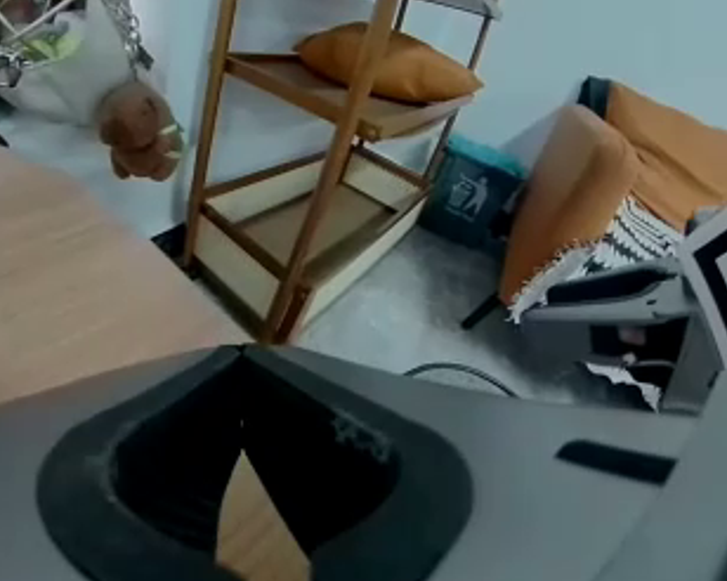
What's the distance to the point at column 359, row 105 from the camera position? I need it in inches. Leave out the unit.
14.1
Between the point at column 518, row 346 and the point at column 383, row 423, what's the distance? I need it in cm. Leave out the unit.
99.3
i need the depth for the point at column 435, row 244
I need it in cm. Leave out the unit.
116.8
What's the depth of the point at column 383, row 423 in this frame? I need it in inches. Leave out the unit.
3.2
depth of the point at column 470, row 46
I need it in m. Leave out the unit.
1.051
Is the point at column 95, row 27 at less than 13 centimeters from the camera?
No.
